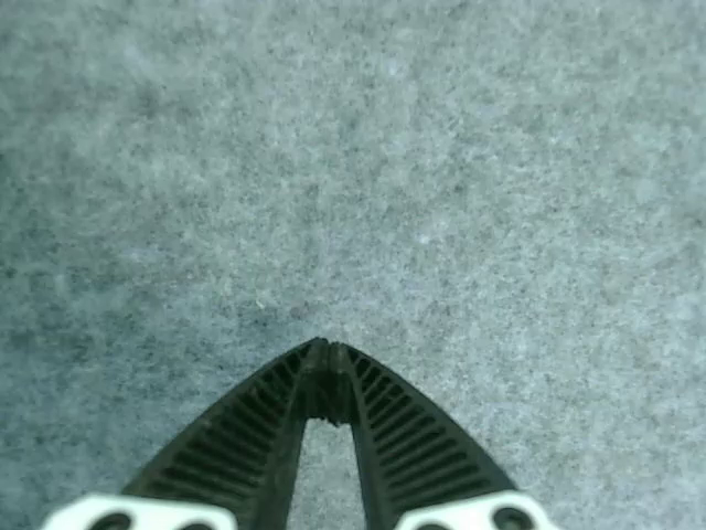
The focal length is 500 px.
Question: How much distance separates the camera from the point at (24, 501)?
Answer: About 5.0 inches.

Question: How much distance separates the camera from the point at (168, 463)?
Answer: About 3.2 inches.

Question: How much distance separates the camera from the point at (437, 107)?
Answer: About 5.7 inches.

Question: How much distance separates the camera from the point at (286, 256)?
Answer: About 5.4 inches.

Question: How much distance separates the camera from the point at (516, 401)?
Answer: About 5.6 inches.

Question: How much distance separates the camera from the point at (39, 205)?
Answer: About 5.2 inches.

